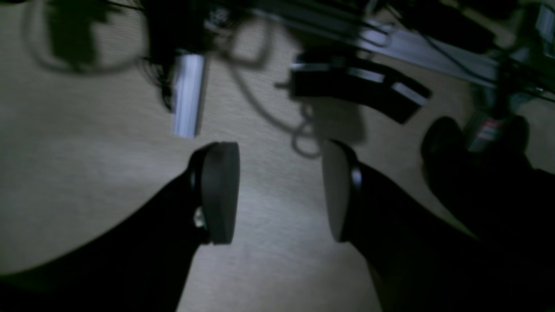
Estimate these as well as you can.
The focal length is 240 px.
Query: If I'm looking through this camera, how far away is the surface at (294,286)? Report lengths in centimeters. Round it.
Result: About 41 centimeters
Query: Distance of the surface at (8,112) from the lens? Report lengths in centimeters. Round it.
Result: About 30 centimeters
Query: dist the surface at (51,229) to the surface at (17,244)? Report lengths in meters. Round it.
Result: About 0.07 meters
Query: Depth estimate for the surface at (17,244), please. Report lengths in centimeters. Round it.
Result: About 37 centimeters
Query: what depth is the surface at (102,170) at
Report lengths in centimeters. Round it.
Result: About 34 centimeters
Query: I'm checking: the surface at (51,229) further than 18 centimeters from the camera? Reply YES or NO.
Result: YES
